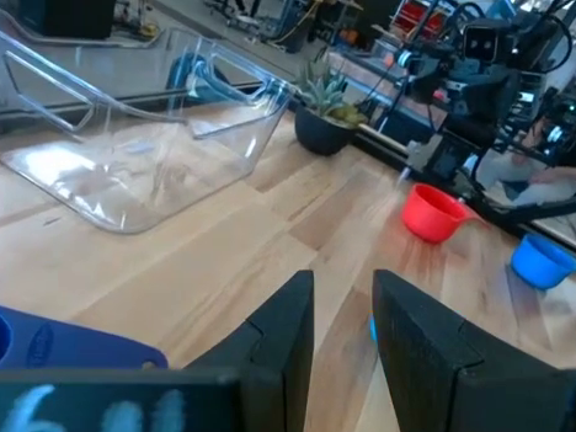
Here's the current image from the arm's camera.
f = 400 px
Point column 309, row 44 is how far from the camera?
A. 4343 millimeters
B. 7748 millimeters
A.
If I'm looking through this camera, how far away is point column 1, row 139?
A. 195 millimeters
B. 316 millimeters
B.
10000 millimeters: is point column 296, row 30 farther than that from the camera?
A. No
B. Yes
A.
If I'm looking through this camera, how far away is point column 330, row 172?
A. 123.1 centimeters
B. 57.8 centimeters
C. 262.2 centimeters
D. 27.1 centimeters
B.
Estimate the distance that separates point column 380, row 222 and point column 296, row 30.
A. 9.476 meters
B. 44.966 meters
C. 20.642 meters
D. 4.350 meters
D.
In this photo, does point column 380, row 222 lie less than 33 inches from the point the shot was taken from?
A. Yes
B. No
A.
